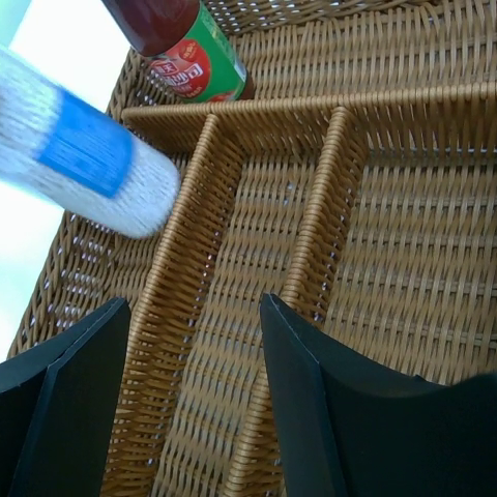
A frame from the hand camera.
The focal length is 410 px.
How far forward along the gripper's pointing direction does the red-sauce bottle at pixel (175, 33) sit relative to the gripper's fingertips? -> 0.182 m
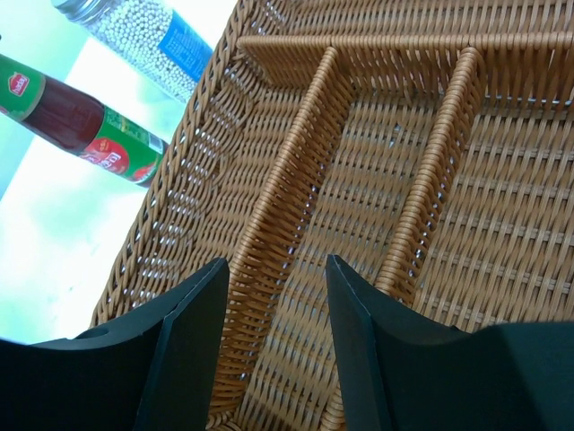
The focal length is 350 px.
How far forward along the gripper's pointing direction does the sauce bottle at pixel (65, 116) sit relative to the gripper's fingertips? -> 0.157 m
